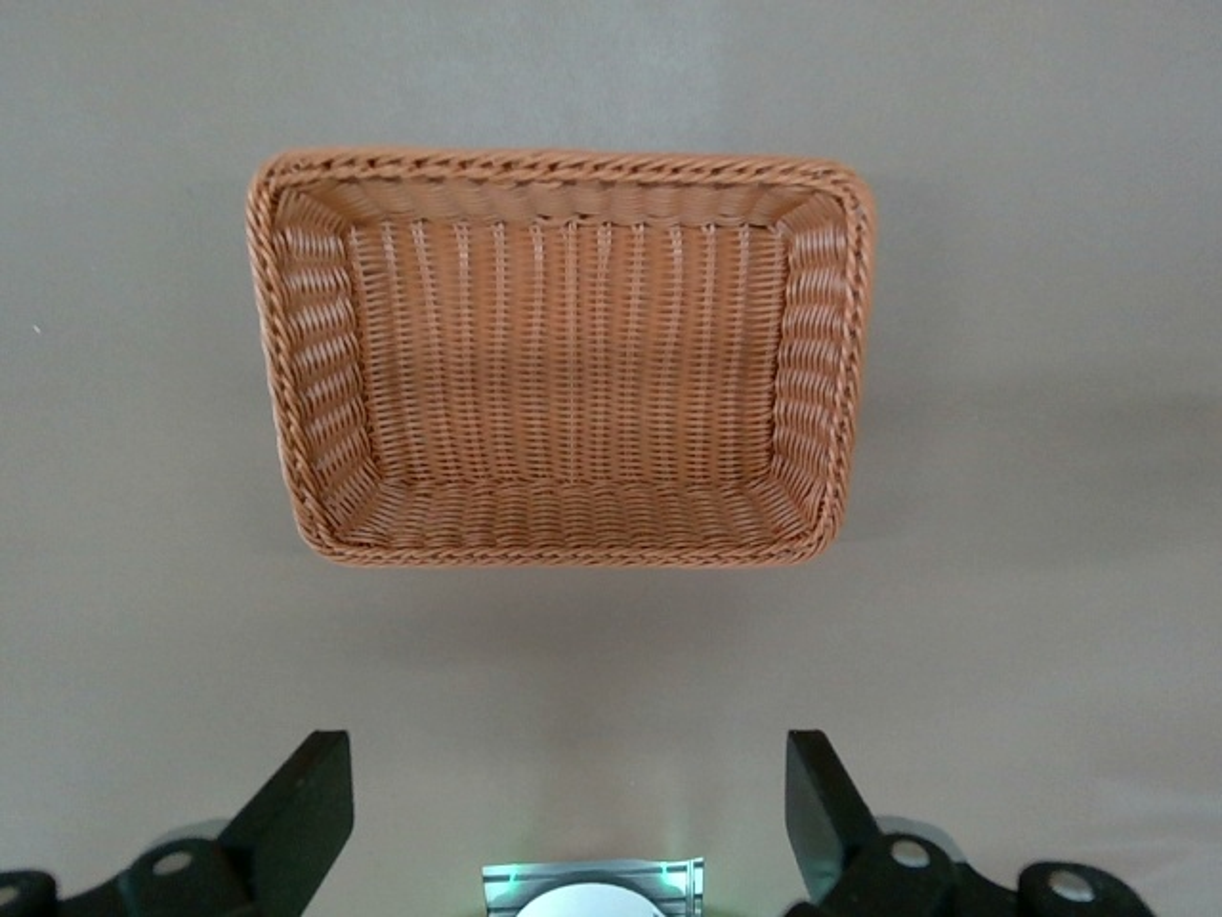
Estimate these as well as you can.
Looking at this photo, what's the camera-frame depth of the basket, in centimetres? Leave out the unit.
48.3
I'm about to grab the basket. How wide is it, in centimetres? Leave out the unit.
24.1
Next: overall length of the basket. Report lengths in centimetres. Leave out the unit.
34.2
